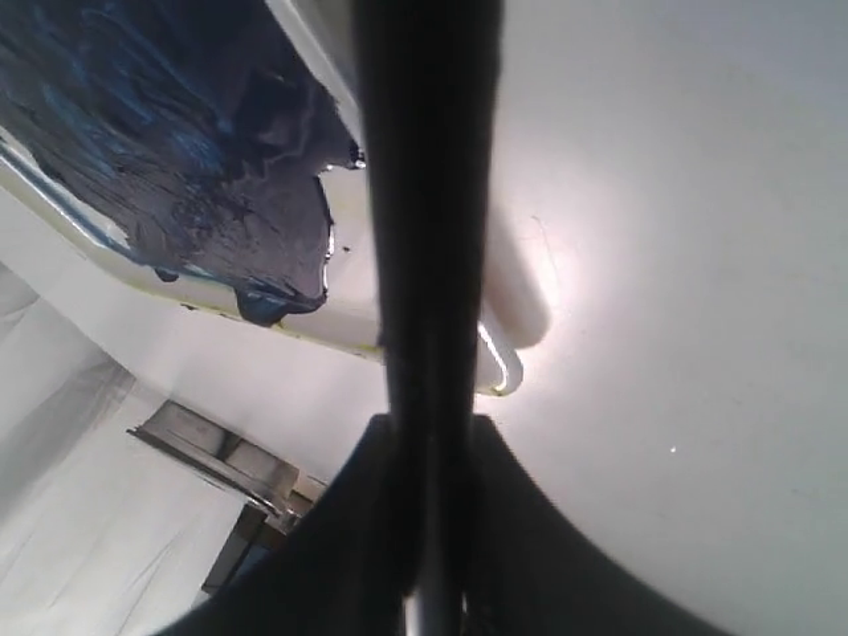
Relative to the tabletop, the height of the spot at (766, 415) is 0.0 centimeters.
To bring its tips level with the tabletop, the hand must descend 5.8 centimeters.
